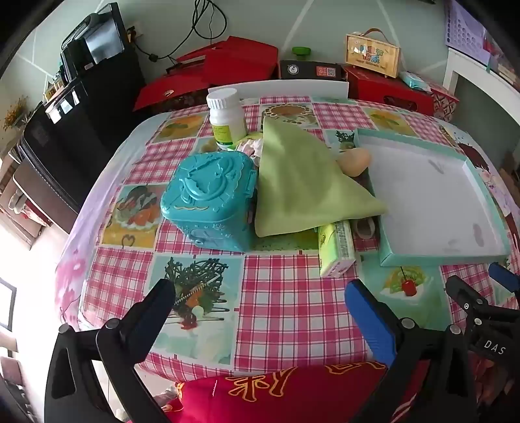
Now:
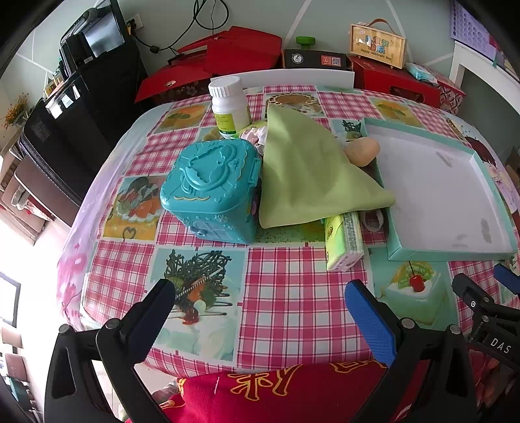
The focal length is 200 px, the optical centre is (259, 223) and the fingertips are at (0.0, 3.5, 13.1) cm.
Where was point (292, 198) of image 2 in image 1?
[286, 208]
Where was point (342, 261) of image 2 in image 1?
[335, 268]
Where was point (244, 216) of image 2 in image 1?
[241, 225]
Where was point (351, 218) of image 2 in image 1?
[343, 226]
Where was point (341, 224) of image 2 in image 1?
[333, 232]
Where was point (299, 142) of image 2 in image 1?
[294, 154]
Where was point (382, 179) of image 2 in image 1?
[373, 188]
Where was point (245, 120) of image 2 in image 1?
[241, 131]
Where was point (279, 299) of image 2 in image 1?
[275, 305]
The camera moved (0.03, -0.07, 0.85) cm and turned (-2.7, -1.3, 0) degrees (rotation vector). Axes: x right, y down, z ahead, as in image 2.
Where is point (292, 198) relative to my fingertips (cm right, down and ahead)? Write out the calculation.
Match in image 1: (286, 208)
Lens distortion: small
With the camera's turn undone = (286, 208) rotated by (2.7, 1.3, 0) degrees = (291, 198)
Disparity in x = 291 − 292 = -1 px, too small to triangulate
Depth ≈ 16.2 cm
Right of the camera = (x − centre x) × depth ÷ focal length = (292 − 259) × 16.2 ÷ 200 = 2.7 cm
Down from the camera = (y − centre y) × depth ÷ focal length = (198 − 223) × 16.2 ÷ 200 = -2.0 cm
From the fingertips = (right, down, depth) − fingertips = (2.7, -2.0, 16.2) − (0.0, 3.5, 13.1) = (2.7, -5.5, 3.1) cm
Between the fingers? no
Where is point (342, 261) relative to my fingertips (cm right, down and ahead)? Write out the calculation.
Match in image 1: (335, 268)
Lens distortion: small
With the camera's turn undone = (335, 268) rotated by (2.7, 1.3, 0) degrees = (339, 259)
Disparity in x = 339 − 342 = -3 px, too small to triangulate
Depth ≈ 15.5 cm
Right of the camera ≈ 7.0 cm
Down from the camera ≈ 3.2 cm
From the fingertips = (right, down, depth) − fingertips = (7.0, 3.2, 15.5) − (0.0, 3.5, 13.1) = (7.0, -0.3, 2.4) cm
Between the fingers? no
